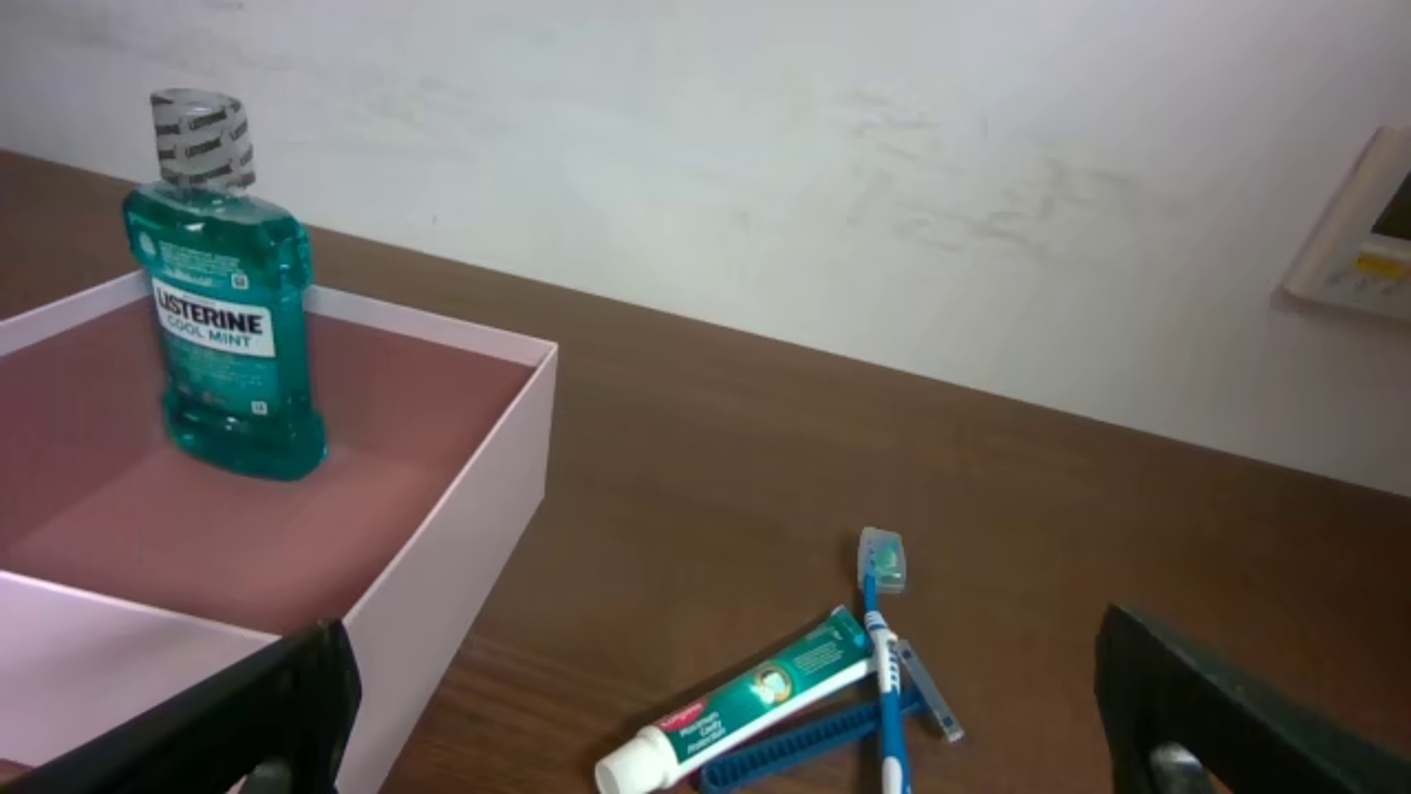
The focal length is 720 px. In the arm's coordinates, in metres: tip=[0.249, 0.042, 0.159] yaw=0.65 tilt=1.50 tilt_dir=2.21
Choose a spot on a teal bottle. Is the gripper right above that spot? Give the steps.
Teal bottle: at (217, 243)
Where the gripper would land: below the picture
Error right in the picture ≈ -0.196 m
Error up in the picture ≈ 0.217 m
Picture right, in the arm's axes = (cos(yaw), sin(yaw)) = (cos(0.65), sin(0.65)) = (0.796, 0.605)
Picture up, in the arm's axes = (-sin(yaw), cos(yaw)) = (-0.605, 0.796)
Move = error right · picture right + error up · picture up = -0.196 · (0.796, 0.605) + 0.217 · (-0.605, 0.796) = (-0.287, 0.054) m
Target = tip + move = (0.249, 0.042) + (-0.287, 0.054) = (-0.038, 0.096) m
Length of the move = √((-0.287)² + 0.054²) = 0.292 m
Lined up (within 0.02 m)? 0.292 ≥ 0.02, so no
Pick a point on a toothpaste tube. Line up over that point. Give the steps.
Toothpaste tube: at (825, 662)
Where the gripper would land: below the picture
Error right in the picture ≈ 0.084 m
Error up in the picture ≈ 0.148 m
Picture right, in the arm's axes = (cos(yaw), sin(yaw)) = (cos(0.65), sin(0.65)) = (0.796, 0.605)
Picture up, in the arm's axes = (-sin(yaw), cos(yaw)) = (-0.605, 0.796)
Move = error right · picture right + error up · picture up = 0.084 · (0.796, 0.605) + 0.148 · (-0.605, 0.796) = (-0.023, 0.169) m
Target = tip + move = (0.249, 0.042) + (-0.023, 0.169) = (0.226, 0.211) m
Length of the move = √((-0.023)² + 0.169²) = 0.171 m
Already lined up (within 0.02 m)? 0.171 ≥ 0.02, so no
